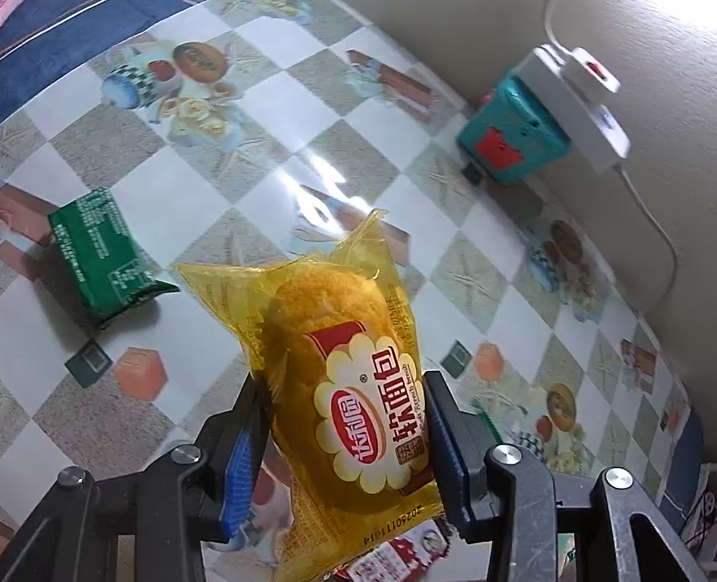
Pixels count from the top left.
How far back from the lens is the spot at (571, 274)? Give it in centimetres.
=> 37.9 cm
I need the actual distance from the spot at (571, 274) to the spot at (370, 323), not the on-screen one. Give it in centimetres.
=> 35.7 cm
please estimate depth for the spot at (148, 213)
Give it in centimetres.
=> 21.8 cm
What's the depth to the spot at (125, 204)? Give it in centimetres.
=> 21.3 cm
